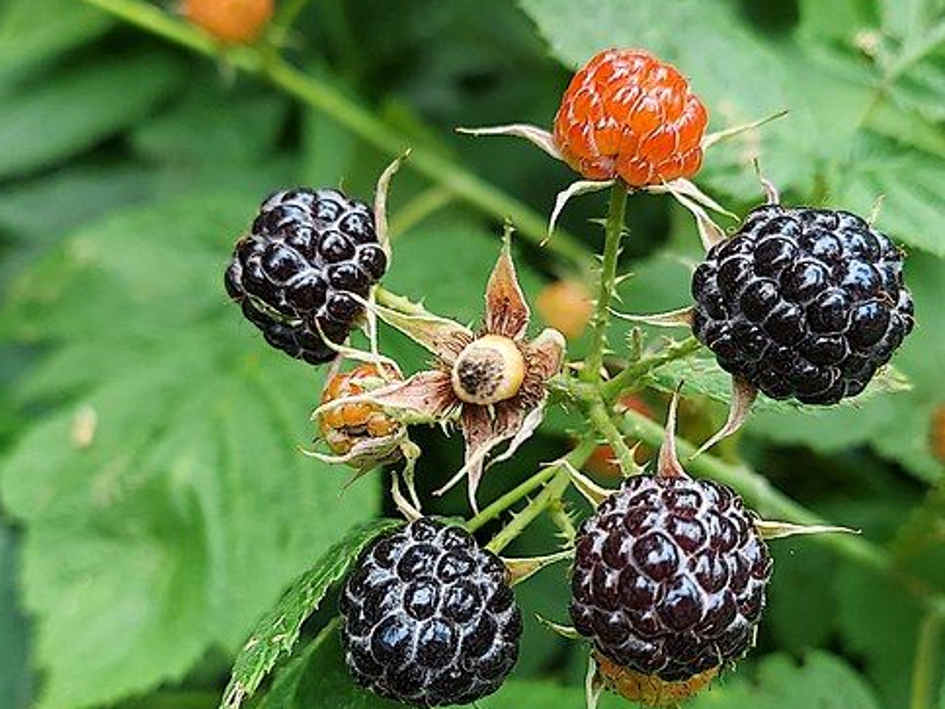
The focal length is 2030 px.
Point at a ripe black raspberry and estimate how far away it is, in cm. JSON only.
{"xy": [803, 303], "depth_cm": 12.5}
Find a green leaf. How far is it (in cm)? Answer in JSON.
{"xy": [176, 483], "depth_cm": 18.4}
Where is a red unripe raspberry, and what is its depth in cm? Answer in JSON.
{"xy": [631, 120], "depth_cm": 13.3}
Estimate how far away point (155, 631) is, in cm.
17.4
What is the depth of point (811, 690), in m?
0.16
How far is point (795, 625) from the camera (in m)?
0.19
